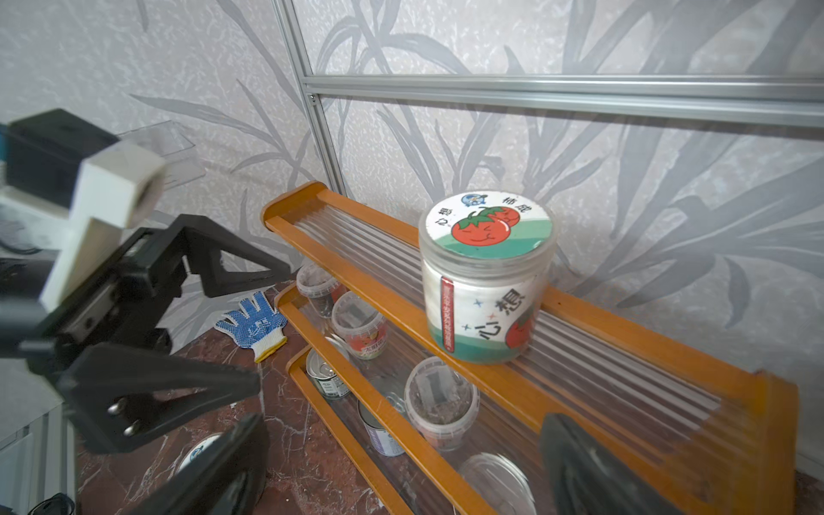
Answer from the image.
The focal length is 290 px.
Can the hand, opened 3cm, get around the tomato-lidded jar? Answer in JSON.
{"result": false}
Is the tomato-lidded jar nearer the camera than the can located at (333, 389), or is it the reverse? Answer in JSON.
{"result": "tomato-lidded jar"}
